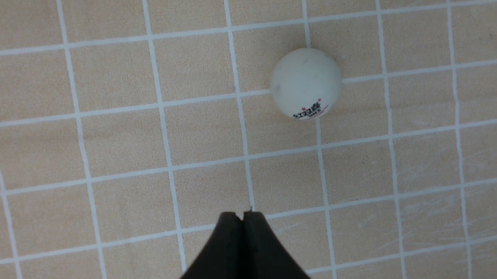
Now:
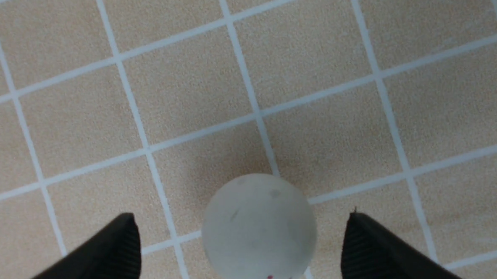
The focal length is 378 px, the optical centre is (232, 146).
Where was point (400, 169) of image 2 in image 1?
[381, 72]
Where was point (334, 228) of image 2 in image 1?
[338, 101]
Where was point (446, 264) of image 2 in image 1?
[396, 134]
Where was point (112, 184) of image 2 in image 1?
[202, 47]
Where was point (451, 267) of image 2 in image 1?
[397, 136]
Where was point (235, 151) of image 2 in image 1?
[287, 41]
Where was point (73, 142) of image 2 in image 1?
[179, 12]
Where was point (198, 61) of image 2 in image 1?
out of view
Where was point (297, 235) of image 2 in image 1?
[336, 80]
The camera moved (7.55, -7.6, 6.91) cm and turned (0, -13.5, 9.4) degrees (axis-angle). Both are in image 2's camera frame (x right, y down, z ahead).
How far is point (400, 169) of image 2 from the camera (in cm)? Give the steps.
Match in image 1: (381, 72)
Lens distortion: small
Corrected for the turn = (381, 72) rotated by (0, 13.5, -9.4) degrees = (479, 28)
Shift in y = 28 − 169 = -141 px
Pixels from centre = 28 − 146 = -118 px
Depth = (focal length × move down − pixels from centre × move ahead) / shift = (378 × (-7.6) − (-118) × 6.91) / (-141) = (-2872.8 − (-815.38)) / (-141) = -2057.42 / (-141) = 14.6 cm
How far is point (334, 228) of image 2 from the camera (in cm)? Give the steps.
Match in image 1: (338, 101)
Lens distortion: small
Corrected for the turn = (338, 101) rotated by (0, 13.5, -9.4) degrees = (432, 70)
Shift in y = 70 − 228 = -158 px
Pixels from centre = 70 − 146 = -76 px
Depth = (focal length × move down − pixels from centre × move ahead) / shift = (378 × (-7.6) − (-76) × 6.91) / (-158) = (-2872.8 − (-525.16)) / (-158) = -2347.64 / (-158) = 14.9 cm
